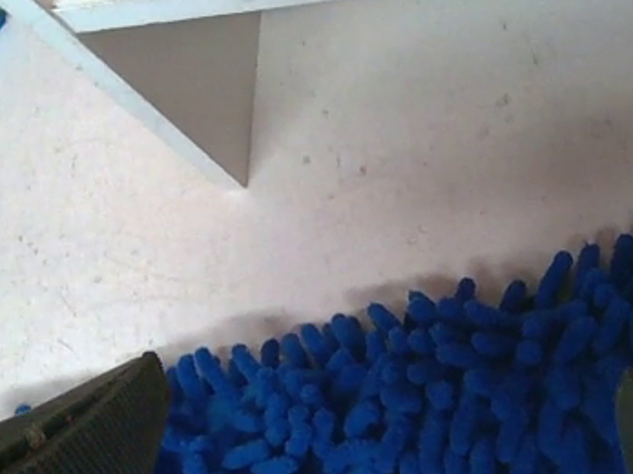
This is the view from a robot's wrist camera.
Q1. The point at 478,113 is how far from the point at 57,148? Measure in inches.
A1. 7.7 inches

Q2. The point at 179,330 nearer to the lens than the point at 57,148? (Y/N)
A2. Y

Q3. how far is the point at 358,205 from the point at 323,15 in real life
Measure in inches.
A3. 3.6 inches

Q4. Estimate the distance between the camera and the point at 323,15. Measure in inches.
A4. 12.9 inches

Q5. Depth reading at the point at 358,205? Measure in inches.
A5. 11.6 inches

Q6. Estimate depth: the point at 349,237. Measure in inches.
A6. 11.5 inches

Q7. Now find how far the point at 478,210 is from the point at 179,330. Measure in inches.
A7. 5.2 inches

